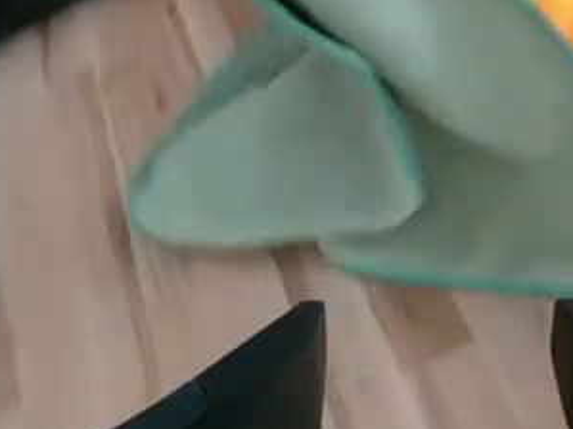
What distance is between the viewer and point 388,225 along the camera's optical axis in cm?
33.5

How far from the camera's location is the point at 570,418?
0.298ft

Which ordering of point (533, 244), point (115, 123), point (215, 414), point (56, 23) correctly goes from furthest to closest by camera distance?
point (56, 23)
point (115, 123)
point (533, 244)
point (215, 414)

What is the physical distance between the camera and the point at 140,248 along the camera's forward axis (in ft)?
1.436

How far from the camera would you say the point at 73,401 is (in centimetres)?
40.0

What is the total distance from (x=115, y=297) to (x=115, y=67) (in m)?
0.211

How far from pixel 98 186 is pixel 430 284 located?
263 millimetres

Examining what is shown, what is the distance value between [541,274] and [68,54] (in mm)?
447

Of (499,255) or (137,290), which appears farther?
(137,290)

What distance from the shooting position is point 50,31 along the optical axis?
1.966 feet

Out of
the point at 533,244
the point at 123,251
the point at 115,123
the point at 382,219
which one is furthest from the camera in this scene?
the point at 115,123

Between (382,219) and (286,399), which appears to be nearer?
(286,399)

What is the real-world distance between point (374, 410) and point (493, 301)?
0.086 meters

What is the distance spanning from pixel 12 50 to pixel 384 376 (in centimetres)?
46.8

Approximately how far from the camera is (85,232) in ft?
1.521

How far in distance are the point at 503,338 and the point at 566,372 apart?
23.4 centimetres

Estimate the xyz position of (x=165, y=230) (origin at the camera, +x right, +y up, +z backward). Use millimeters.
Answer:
(-76, -11, -424)

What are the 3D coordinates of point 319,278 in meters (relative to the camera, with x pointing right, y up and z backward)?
(0.021, -0.038, -0.372)

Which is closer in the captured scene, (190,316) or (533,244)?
(533,244)

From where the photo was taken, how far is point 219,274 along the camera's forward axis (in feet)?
1.319

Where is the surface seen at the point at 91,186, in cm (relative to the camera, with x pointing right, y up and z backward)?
(-14.0, 2.0, -48.4)

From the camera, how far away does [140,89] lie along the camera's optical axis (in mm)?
515

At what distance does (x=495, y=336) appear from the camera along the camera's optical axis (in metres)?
0.314
